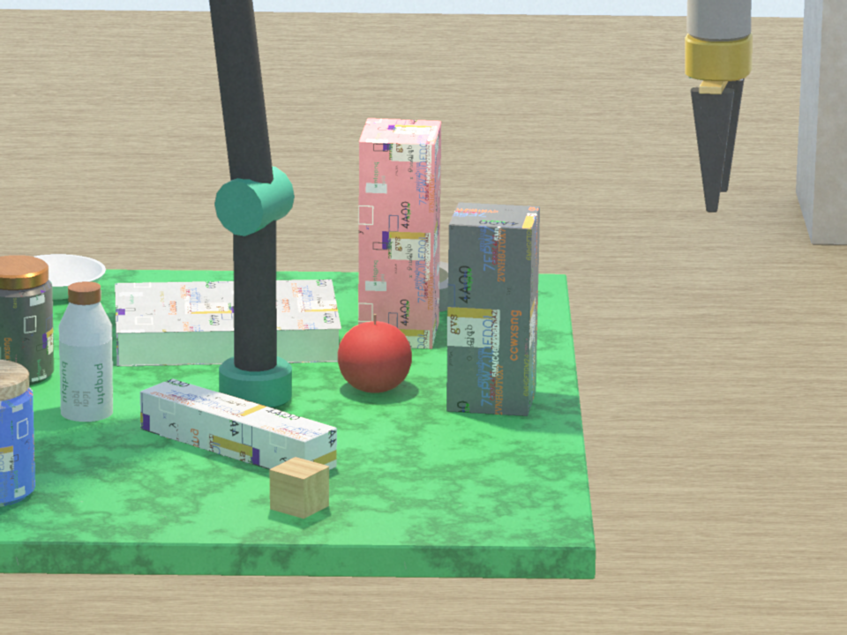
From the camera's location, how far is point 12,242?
21.505 feet

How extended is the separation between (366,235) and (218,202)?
0.746 feet

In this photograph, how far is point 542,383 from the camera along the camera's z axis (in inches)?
141.70

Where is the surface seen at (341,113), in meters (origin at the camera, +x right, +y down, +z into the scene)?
(-0.160, -0.396, 7.332)

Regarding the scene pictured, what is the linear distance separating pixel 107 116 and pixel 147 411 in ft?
12.727

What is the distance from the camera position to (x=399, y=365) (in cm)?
354.2

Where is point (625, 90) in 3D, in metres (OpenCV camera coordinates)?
(0.400, -0.451, 7.507)

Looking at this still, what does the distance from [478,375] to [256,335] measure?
21.0 centimetres

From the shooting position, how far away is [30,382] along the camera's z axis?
3572 millimetres

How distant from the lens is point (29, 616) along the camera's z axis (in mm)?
5052

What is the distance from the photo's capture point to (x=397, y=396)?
3561mm

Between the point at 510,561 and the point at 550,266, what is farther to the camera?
the point at 550,266

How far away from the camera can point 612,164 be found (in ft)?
23.068

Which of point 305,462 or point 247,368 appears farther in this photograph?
point 247,368

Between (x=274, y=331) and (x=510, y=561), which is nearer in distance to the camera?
(x=510, y=561)

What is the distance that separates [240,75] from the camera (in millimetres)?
3432

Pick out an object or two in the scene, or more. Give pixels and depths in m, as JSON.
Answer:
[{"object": "book", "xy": [208, 323], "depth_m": 3.647}]

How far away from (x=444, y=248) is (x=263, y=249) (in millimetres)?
3076
